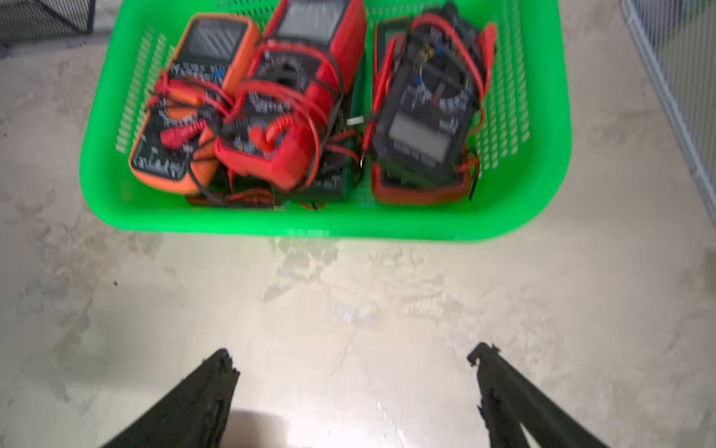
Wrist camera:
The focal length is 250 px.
To line the gripper up with the black multimeter at (431, 103), it needs to move 5.5 centimeters right.
With the gripper as reference, the green basket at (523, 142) sits to the right.
To bring the fingertips to the red meter at (279, 120), the gripper must move 5.3 centimeters left, 6.9 centimeters up and 12.2 centimeters forward.
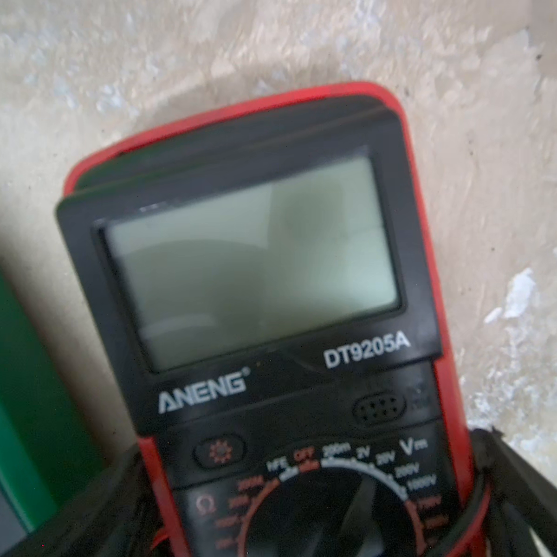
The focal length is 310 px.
To line the gripper up with the red multimeter, it needs to move 2.6 centimeters left.
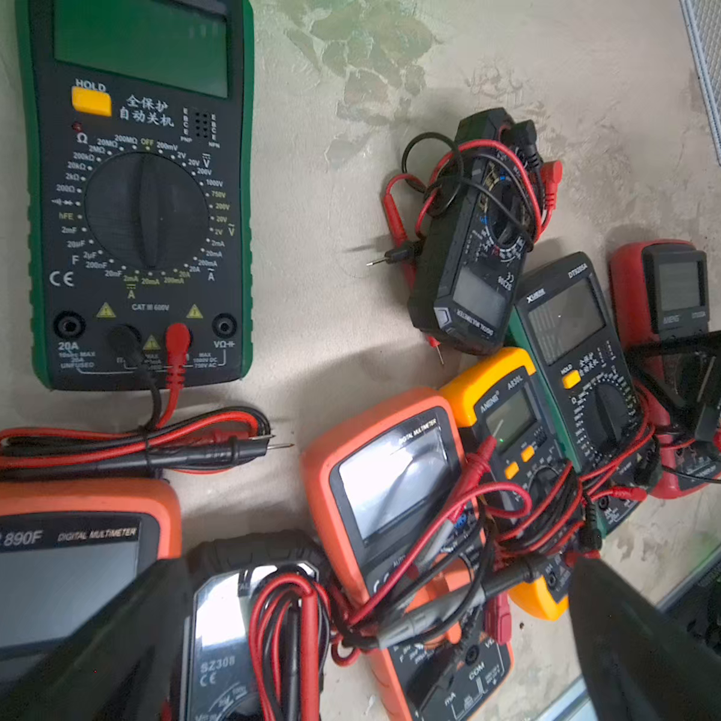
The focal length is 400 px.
To line the gripper up with the green multimeter at (137, 71), it needs to move 9.9 centimeters left.
